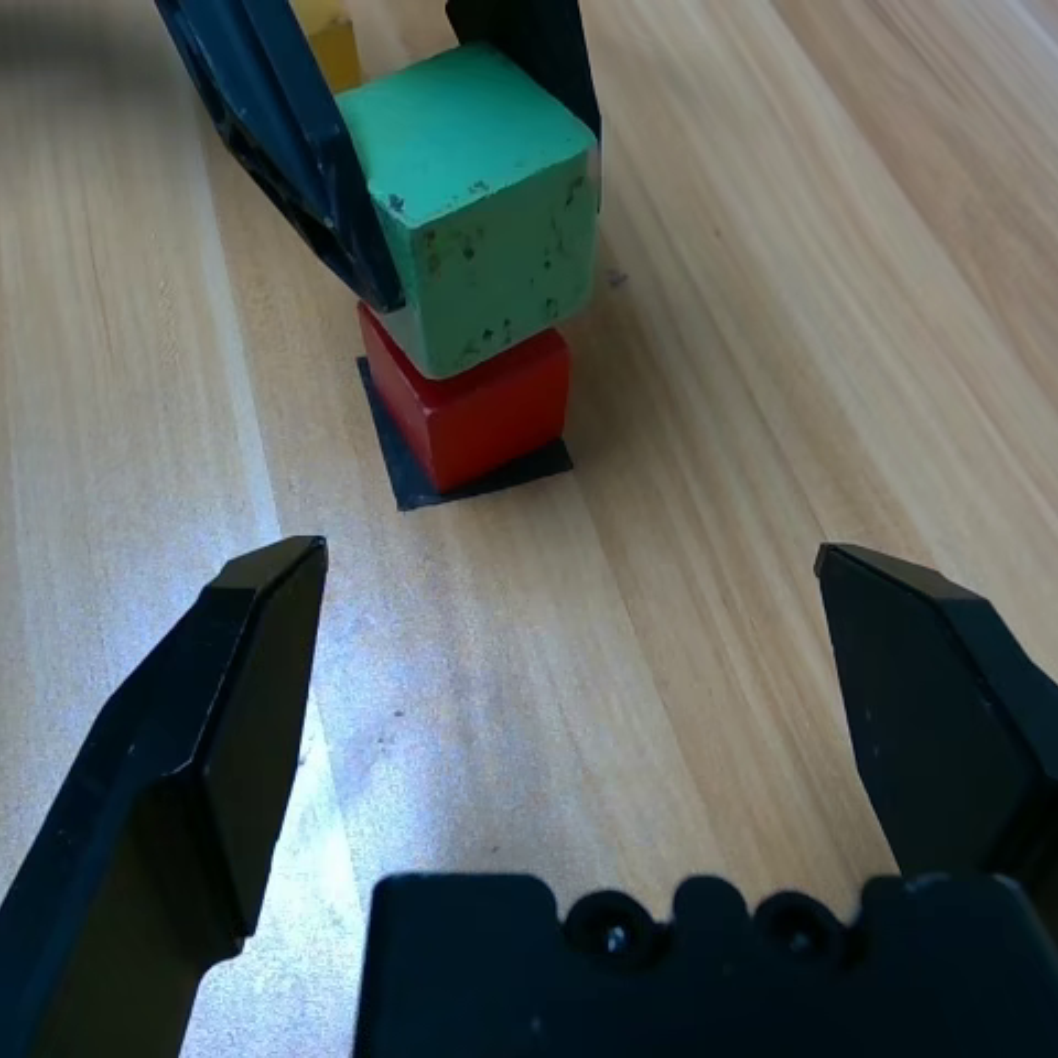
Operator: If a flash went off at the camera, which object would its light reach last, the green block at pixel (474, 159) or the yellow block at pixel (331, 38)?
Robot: The yellow block.
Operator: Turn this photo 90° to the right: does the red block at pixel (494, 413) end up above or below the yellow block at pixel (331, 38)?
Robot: Below.
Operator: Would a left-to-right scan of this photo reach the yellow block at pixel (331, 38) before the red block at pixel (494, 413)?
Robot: Yes.
